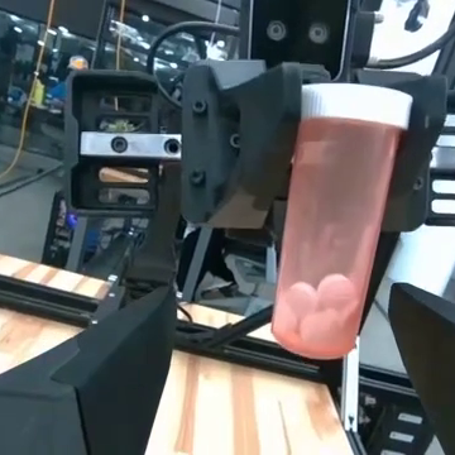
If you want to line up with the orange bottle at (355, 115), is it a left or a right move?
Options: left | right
right
